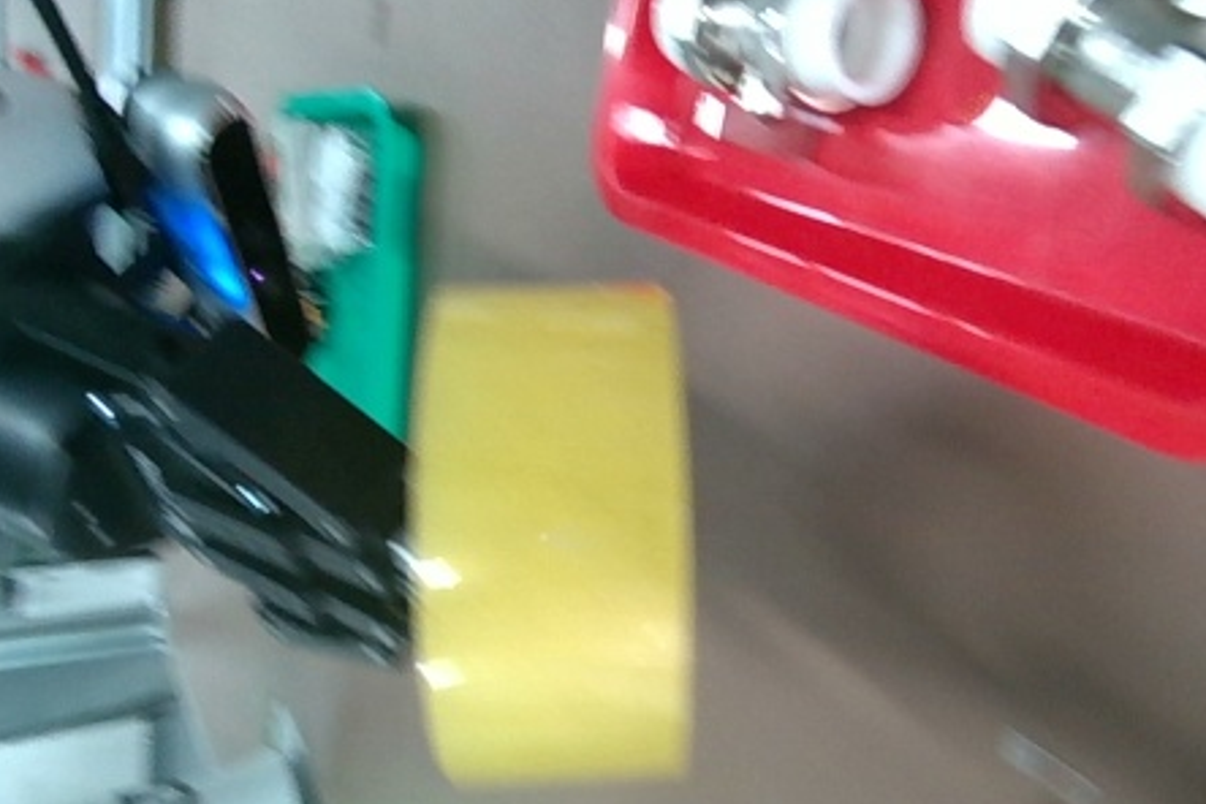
(1) How wide does the tape measure?
Solution: 2.1 inches
(2) How long do you think the tape is?
Solution: 4.2 inches
